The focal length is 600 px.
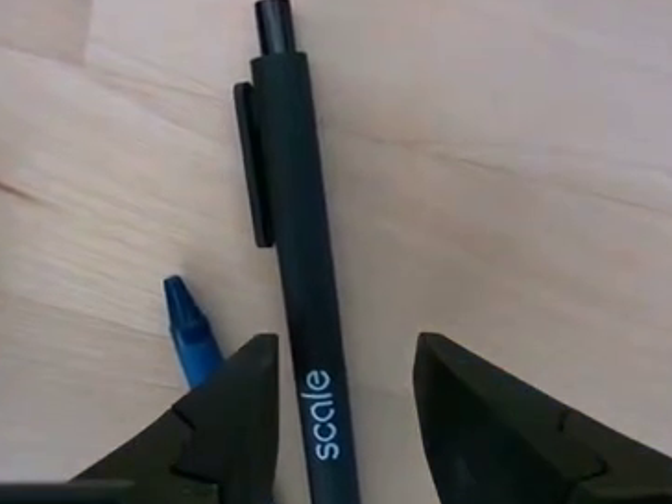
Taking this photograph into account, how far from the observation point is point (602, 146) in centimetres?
11.2

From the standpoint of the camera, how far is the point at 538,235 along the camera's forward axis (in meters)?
0.12

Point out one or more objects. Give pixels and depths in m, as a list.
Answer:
- blue-tipped pen (185,314): 0.114 m
- black pen (301,274): 0.109 m

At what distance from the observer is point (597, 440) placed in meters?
0.07

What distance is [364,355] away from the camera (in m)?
0.12

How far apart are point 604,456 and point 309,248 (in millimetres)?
59

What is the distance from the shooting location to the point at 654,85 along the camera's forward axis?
110mm

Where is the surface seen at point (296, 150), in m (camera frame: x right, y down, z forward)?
(-0.007, -0.018, 0.106)

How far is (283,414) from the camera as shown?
12.2 cm

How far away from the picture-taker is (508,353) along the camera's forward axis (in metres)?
0.12

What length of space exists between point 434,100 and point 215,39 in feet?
0.14

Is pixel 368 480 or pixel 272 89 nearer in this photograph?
pixel 272 89

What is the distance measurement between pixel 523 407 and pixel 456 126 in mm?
55

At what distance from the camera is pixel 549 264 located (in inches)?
4.59

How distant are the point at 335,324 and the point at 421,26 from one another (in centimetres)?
5.6

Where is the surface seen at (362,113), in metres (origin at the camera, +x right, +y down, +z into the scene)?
(0.005, -0.025, 0.111)
